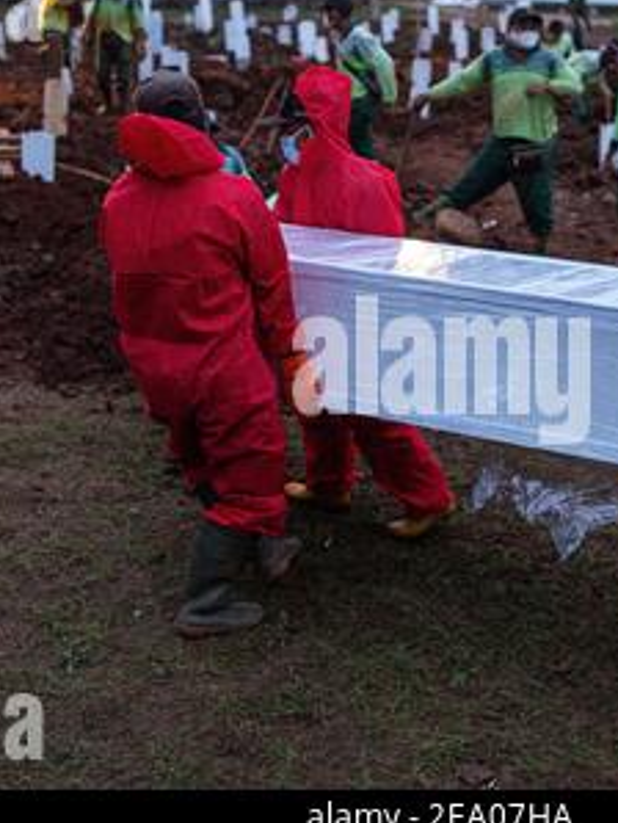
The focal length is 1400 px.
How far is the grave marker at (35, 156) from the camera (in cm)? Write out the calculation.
Edges: (41, 130), (41, 181)
Real span across the line of sight ~ 38.7 cm
Span in the image = 181 - 130 = 51 px
Depth = focal length * real span / span in the image = 1400 * 38.7 / 51 = 1062.4 cm
